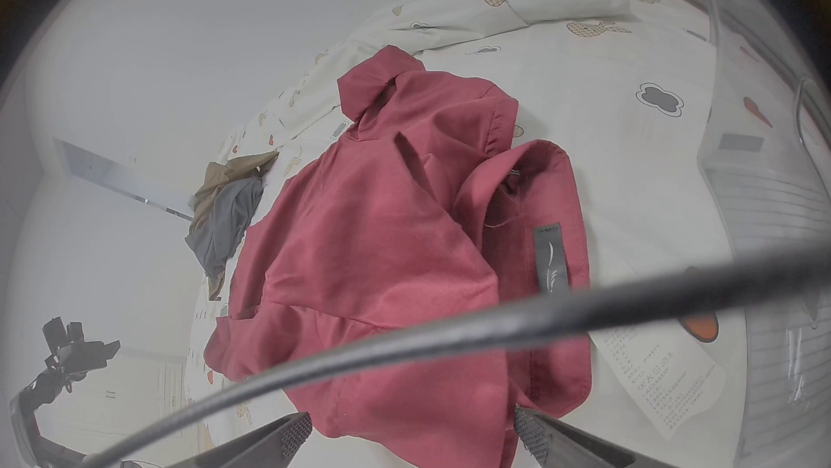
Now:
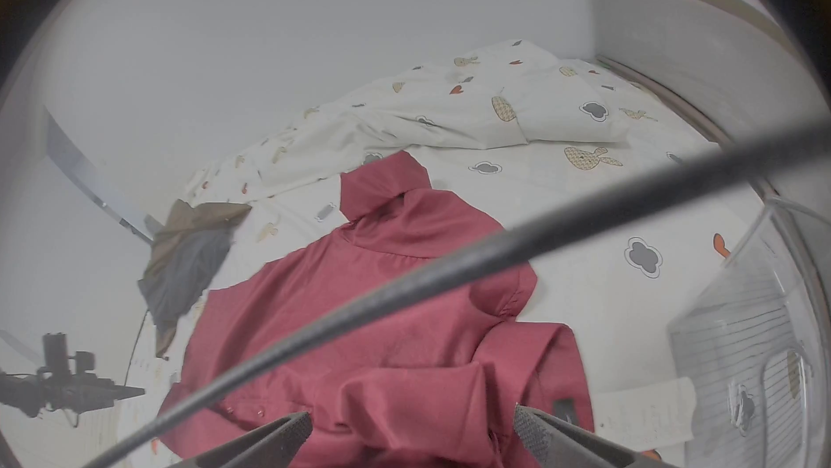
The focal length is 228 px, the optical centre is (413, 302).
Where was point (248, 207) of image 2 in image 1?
[275, 153]
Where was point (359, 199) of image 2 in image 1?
[357, 95]
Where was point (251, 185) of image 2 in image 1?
[276, 135]
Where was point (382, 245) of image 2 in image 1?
[382, 130]
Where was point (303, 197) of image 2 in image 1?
[320, 126]
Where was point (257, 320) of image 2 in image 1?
[282, 229]
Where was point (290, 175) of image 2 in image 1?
[307, 112]
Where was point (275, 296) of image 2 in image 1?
[296, 204]
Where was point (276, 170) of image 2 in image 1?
[294, 112]
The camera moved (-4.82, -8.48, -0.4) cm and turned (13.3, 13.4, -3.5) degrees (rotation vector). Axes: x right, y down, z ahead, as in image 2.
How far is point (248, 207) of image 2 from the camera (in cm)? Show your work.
Match in image 1: (275, 153)
Lens distortion: too large to triangulate
Depth by eye ≈ 55.9 cm
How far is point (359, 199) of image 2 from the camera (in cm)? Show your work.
Match in image 1: (357, 95)
Lens distortion: too large to triangulate
Depth by eye ≈ 26.3 cm
